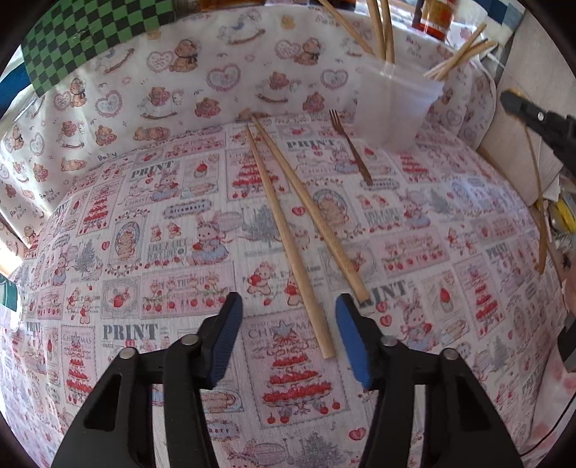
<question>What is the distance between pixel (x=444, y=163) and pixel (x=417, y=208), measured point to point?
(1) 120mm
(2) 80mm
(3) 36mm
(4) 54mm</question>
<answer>(1) 120mm</answer>
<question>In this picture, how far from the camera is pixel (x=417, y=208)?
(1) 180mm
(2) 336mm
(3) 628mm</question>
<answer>(1) 180mm</answer>
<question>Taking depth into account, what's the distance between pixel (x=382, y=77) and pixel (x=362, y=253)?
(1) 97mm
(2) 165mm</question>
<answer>(2) 165mm</answer>
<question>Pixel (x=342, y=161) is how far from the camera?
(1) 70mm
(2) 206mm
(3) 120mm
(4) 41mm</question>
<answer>(2) 206mm</answer>
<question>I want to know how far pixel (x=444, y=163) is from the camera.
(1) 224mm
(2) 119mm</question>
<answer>(1) 224mm</answer>
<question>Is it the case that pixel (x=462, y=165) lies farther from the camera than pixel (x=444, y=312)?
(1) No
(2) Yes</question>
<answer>(2) Yes</answer>
